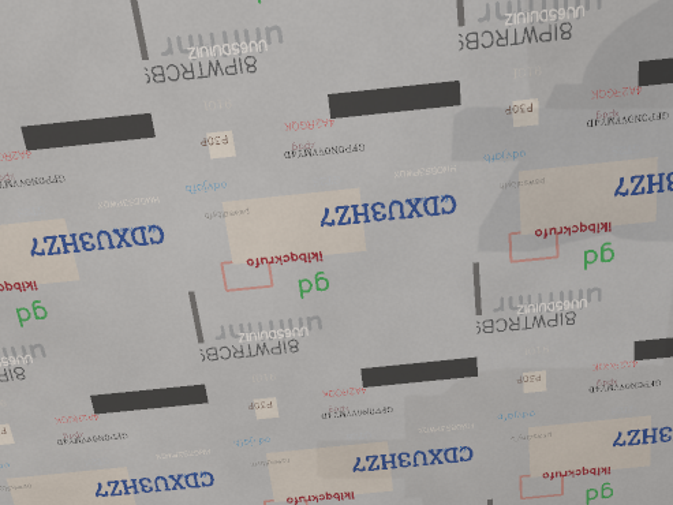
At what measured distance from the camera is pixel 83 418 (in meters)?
0.213

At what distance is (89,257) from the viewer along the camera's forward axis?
0.646 ft

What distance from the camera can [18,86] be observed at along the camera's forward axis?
7.20 inches

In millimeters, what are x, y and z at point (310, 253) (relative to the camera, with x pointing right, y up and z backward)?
(-6, 0, -195)

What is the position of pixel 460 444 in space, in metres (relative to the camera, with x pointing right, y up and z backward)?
(0.034, -0.052, -0.213)

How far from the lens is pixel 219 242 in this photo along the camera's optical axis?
0.195m

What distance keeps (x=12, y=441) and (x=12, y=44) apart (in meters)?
0.105

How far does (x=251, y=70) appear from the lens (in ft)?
0.591

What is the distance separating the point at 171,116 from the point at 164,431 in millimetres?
86

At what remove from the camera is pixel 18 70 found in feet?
0.596

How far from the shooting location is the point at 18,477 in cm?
22.0

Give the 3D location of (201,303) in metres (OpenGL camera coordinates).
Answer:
(-0.034, -0.013, -0.201)

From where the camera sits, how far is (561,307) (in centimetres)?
19.9

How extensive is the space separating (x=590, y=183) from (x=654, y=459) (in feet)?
0.273

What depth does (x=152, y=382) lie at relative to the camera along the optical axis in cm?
20.9
